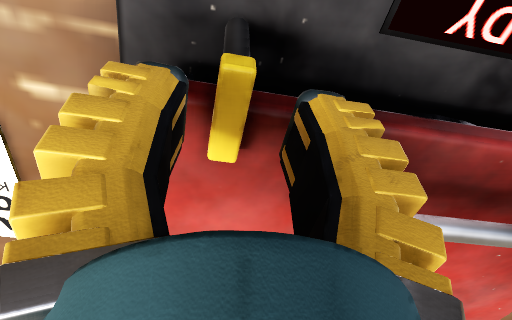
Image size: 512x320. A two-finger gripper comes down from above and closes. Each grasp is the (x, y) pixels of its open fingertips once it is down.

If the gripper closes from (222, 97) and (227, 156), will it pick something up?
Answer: No

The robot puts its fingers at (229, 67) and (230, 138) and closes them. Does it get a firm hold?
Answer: No

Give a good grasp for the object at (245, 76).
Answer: [[187, 99], [270, 112]]

